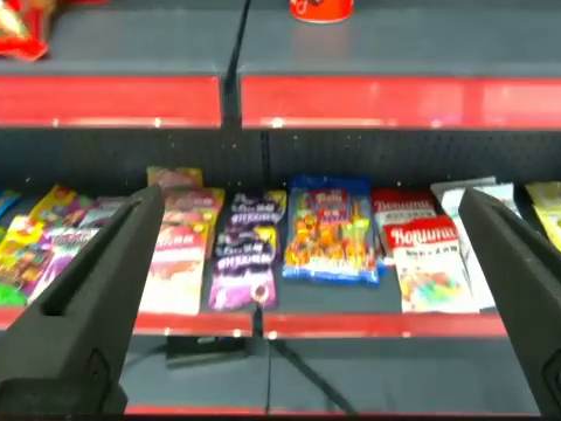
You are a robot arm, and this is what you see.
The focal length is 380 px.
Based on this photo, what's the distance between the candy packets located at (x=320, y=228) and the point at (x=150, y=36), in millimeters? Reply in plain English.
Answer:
The candy packets located at (x=320, y=228) and the point at (x=150, y=36) are 424 mm apart.
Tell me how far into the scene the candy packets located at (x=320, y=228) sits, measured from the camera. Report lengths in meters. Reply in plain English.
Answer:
The candy packets located at (x=320, y=228) sits 0.684 m from the camera.
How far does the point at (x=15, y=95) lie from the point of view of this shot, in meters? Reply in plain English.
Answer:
The point at (x=15, y=95) lies at roughly 0.330 m from the camera.
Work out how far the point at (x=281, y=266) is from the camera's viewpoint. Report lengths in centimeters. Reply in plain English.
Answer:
The point at (x=281, y=266) sits 67.0 cm from the camera.
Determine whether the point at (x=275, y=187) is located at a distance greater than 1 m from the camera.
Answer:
no
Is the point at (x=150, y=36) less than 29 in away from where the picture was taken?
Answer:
yes
